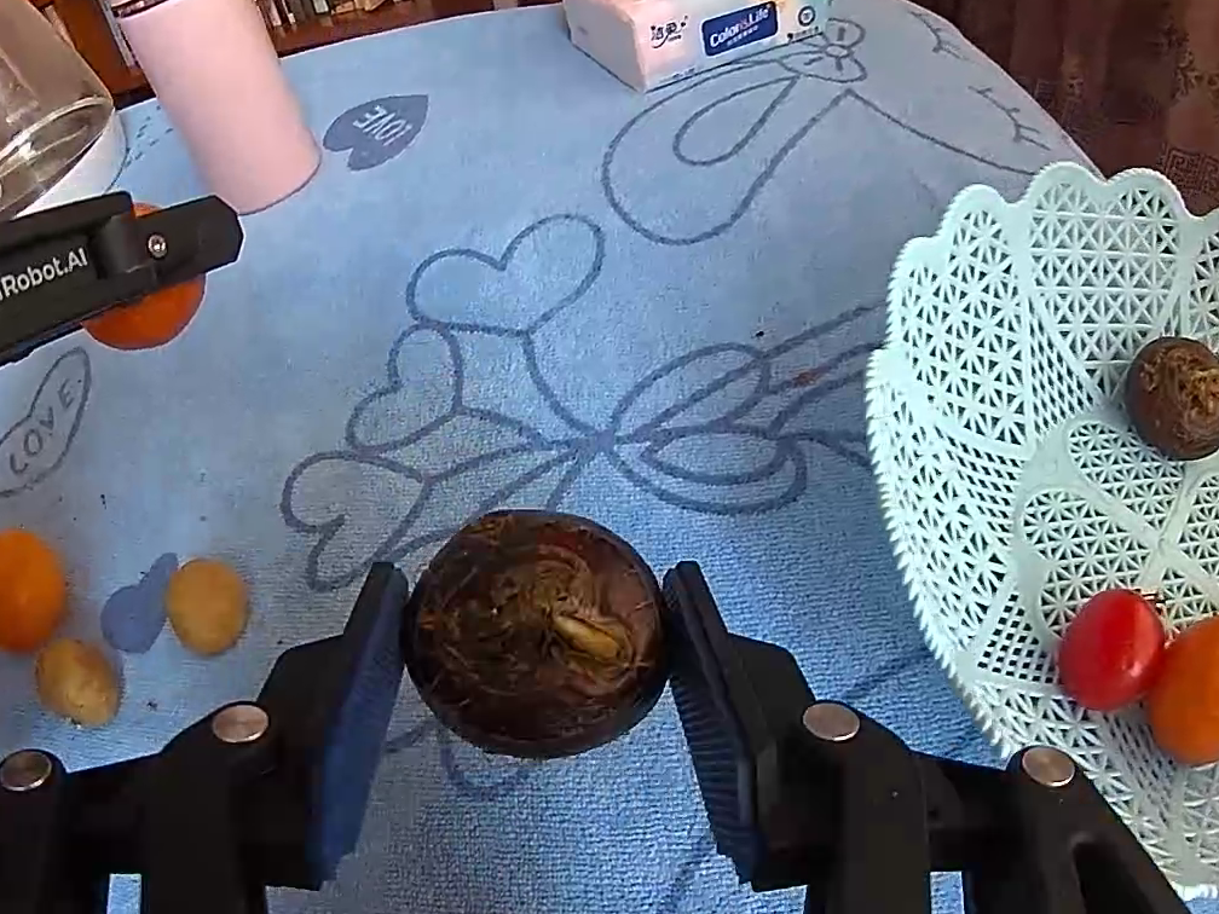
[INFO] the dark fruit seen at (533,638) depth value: 3.9 inches
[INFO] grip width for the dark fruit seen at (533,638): 1.5 inches
